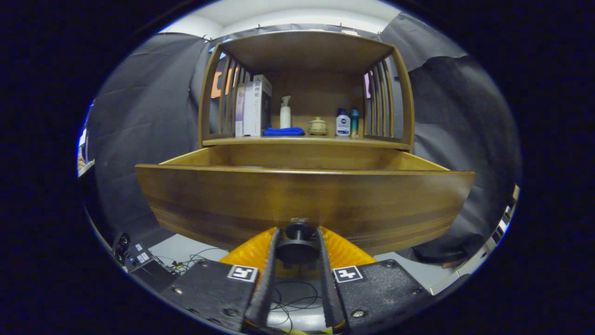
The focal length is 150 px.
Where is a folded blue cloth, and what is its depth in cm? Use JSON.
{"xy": [283, 132], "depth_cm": 50.8}
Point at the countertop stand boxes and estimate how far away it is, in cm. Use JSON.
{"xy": [254, 106], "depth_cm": 46.9}
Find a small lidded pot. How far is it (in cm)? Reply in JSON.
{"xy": [318, 126], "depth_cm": 56.7}
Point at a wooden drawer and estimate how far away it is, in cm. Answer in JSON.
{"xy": [305, 199], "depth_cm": 13.4}
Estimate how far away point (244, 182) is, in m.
0.130
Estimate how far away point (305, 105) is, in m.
0.614
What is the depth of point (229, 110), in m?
0.449
